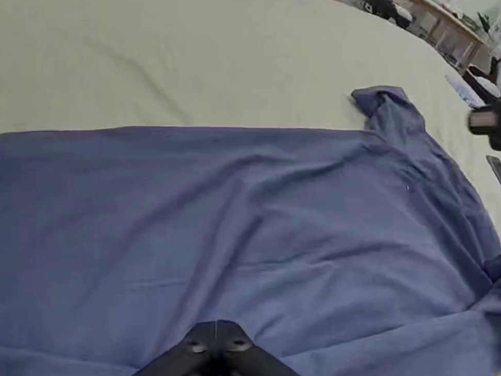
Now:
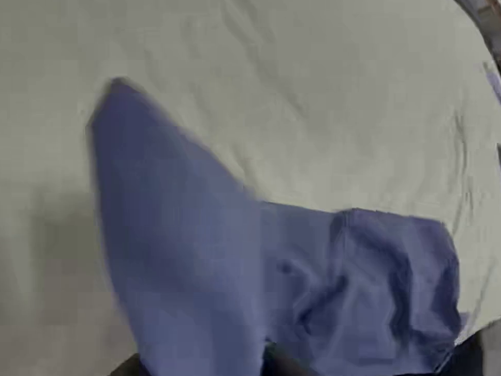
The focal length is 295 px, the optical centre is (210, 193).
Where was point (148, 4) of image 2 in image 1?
[70, 117]
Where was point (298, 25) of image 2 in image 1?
[236, 103]
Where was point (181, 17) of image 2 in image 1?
[104, 124]
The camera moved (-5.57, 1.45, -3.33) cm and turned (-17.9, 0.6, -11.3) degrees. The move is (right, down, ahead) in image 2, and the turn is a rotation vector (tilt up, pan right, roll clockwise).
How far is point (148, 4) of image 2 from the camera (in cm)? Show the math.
Match in image 1: (70, 117)
Lens distortion: too large to triangulate
Depth by eye: about 26.8 cm
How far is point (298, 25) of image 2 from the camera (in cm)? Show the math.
Match in image 1: (236, 103)
Lens distortion: too large to triangulate
Depth by eye: about 34.1 cm
